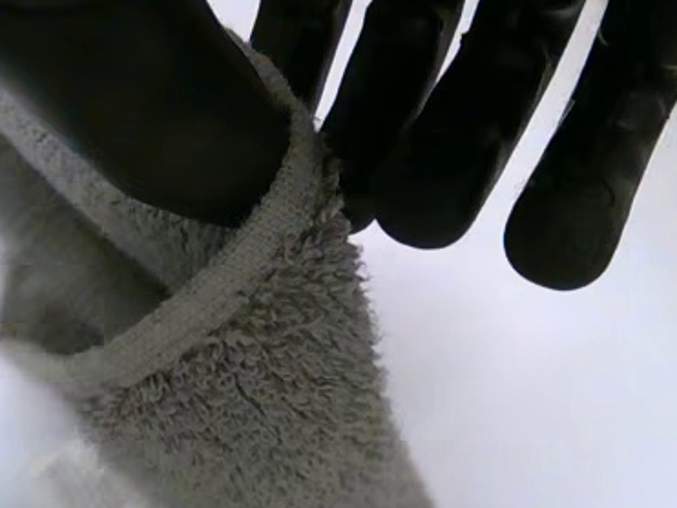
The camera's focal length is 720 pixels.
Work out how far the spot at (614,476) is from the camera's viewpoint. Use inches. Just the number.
15.6
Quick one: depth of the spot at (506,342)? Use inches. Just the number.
16.1
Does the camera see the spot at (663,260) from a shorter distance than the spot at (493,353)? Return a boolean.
false
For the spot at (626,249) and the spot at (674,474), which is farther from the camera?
spot at (626,249)
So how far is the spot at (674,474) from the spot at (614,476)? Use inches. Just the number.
2.0
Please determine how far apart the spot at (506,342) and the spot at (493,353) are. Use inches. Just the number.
0.5
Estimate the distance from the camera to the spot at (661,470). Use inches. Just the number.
16.3
